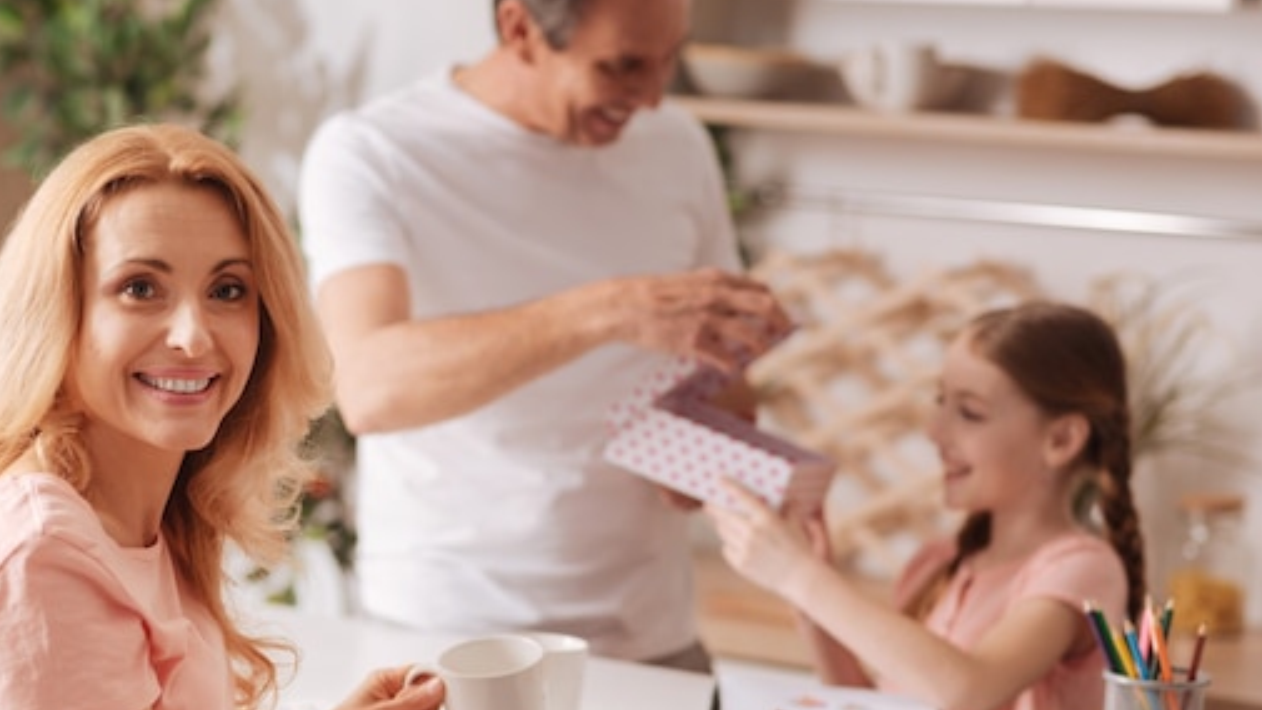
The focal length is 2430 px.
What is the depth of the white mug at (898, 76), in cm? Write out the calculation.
Opposite edges: (842, 76), (943, 76)
Actual size ≈ 14.7 cm
Apparent size = 943 − 842 = 101 px
Depth = focal length × actual size ÷ apparent size = 2430 × 14.7 ÷ 101 = 353.7 cm
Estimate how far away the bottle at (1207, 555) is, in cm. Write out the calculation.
Opposite edges: (1218, 493), (1217, 636)
Actual size ≈ 19.7 cm
Apparent size = √((1218 − 1217)² + (636 − 493)²) = 143 px
Depth = focal length × actual size ÷ apparent size = 2430 × 19.7 ÷ 143 = 334.8 cm
